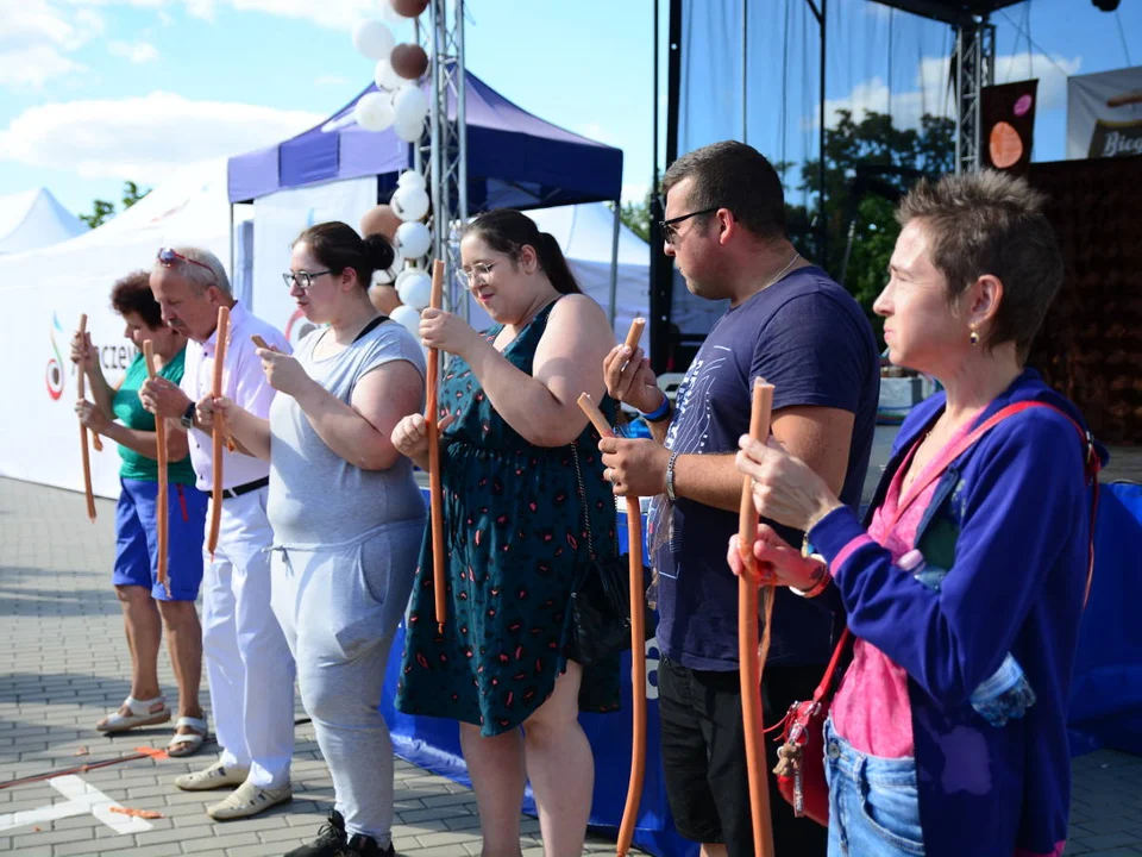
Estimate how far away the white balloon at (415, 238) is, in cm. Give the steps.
Edges: (413, 221), (413, 259)
Real span ≈ 26.7 cm
Apparent span = 259 - 221 = 38 px
Focal length ≈ 1100 px
Distance = focal length * real span / apparent span = 1100 * 26.7 / 38 = 772.9 cm
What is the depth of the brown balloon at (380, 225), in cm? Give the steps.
Edges: (359, 222), (402, 222)
Real span ≈ 31.1 cm
Apparent span = 402 - 359 = 43 px
Distance = focal length * real span / apparent span = 1100 * 31.1 / 43 = 795.6 cm
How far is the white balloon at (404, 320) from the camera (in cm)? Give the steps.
Edges: (389, 315), (418, 339)
Real span ≈ 25.1 cm
Apparent span = sqrt((418 - 389)^2 + (339 - 315)^2) = 38 px
Distance = focal length * real span / apparent span = 1100 * 25.1 / 38 = 726.6 cm
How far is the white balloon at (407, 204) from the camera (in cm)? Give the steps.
Edges: (390, 204), (429, 204)
Real span ≈ 27.7 cm
Apparent span = 429 - 390 = 39 px
Distance = focal length * real span / apparent span = 1100 * 27.7 / 39 = 781.3 cm
